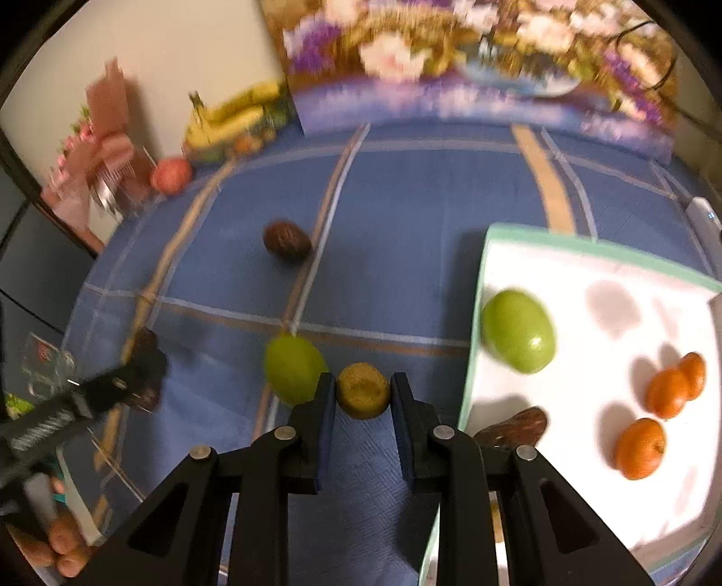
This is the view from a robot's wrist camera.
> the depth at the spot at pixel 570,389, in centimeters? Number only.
12.7
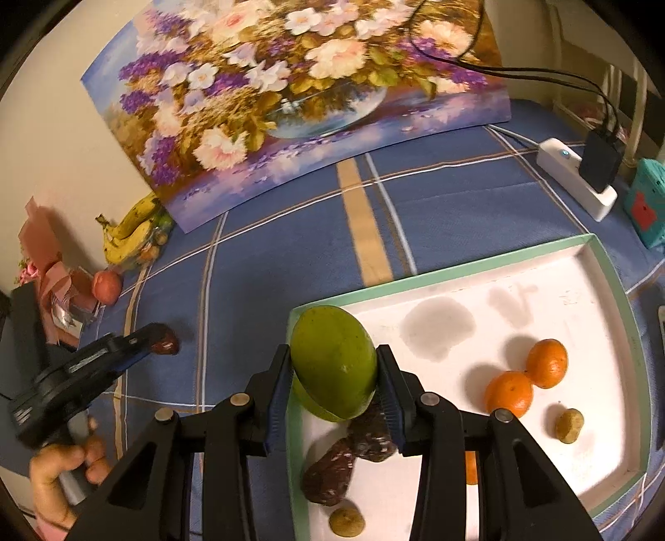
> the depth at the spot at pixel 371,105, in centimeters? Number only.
26.6
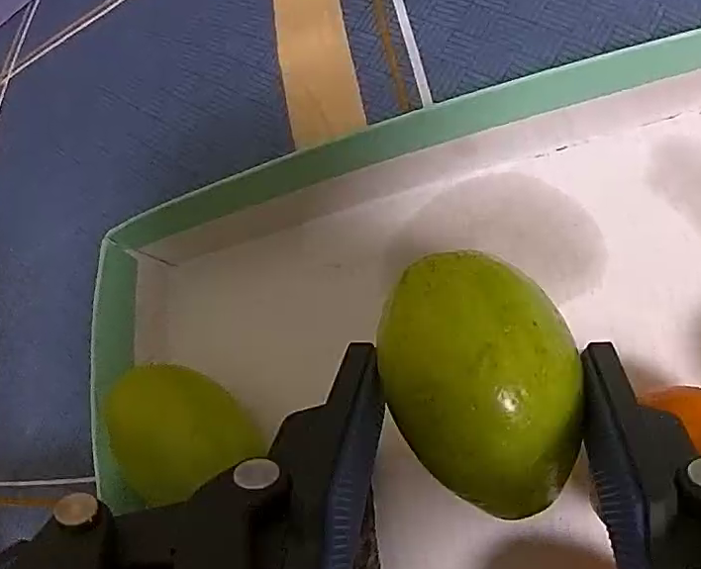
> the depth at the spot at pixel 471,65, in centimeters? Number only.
16.8
